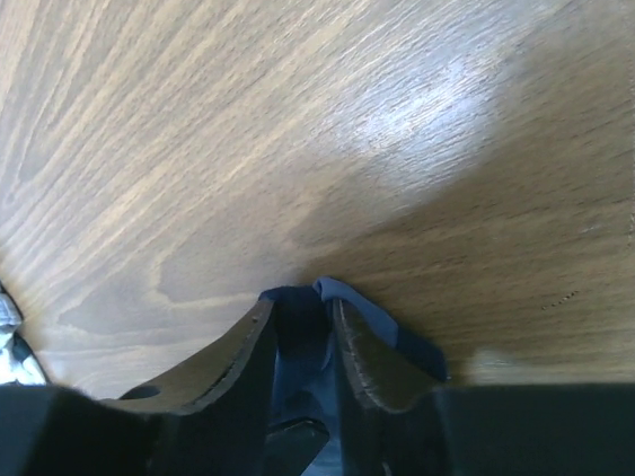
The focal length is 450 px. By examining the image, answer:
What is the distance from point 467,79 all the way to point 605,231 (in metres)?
0.04

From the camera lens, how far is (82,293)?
299 mm

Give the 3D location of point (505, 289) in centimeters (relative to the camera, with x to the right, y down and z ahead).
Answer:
(4.8, 1.3, 11.3)

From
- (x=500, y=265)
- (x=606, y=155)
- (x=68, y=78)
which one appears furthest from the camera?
(x=68, y=78)

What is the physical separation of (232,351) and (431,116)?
7.0cm

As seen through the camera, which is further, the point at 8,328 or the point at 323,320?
the point at 8,328

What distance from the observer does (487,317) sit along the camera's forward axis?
0.12m

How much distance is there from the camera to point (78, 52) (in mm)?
177

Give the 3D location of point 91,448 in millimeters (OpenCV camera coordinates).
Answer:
(-20, 18, 38)

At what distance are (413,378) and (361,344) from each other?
0.02 m

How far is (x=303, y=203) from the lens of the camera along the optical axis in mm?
142

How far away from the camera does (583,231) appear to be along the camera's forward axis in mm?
96

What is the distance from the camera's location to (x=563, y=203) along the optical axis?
0.10 metres

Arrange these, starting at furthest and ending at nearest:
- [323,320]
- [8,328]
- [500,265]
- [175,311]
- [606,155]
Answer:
[8,328], [175,311], [323,320], [500,265], [606,155]

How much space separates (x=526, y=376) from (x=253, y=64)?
0.12 m

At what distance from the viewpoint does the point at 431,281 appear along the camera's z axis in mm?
126

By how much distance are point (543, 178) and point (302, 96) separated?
0.07 meters

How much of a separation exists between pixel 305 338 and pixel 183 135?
8.5cm

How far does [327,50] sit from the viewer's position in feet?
0.37

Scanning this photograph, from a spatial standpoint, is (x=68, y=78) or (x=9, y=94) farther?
(x=9, y=94)

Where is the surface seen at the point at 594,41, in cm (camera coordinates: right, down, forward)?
(5.0, -3.6, 8.1)

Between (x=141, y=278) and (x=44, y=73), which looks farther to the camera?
(x=141, y=278)

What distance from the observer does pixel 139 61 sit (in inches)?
6.23
